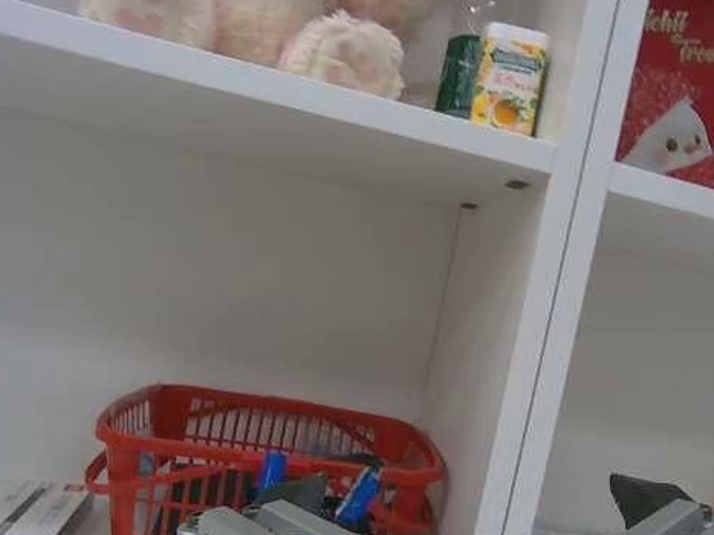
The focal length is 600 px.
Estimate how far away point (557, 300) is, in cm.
36.8
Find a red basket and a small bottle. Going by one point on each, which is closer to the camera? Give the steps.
Red basket: at (184, 447), depth: about 38.8 cm
Small bottle: at (476, 3), depth: about 43.2 cm
Compare the depths: 38.8 < 43.2
Answer: red basket
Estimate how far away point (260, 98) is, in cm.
32.0
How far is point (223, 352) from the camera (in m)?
0.56
